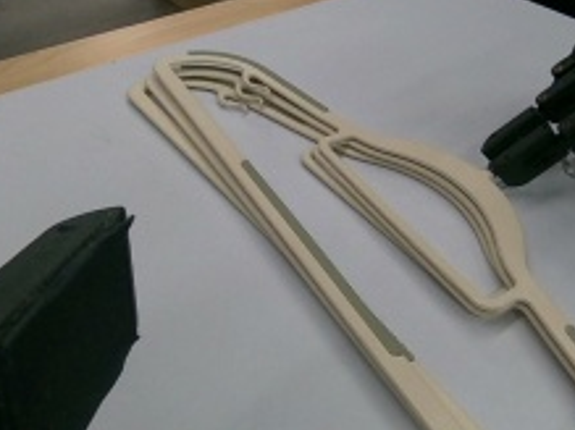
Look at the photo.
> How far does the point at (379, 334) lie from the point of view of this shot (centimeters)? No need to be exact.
26 centimeters
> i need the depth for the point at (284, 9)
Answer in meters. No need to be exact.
0.58 meters
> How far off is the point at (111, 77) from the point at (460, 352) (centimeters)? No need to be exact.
32 centimeters
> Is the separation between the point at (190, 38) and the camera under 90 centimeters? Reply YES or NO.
YES
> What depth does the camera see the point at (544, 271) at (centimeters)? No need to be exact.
29 centimeters
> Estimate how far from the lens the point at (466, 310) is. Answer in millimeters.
274 millimeters
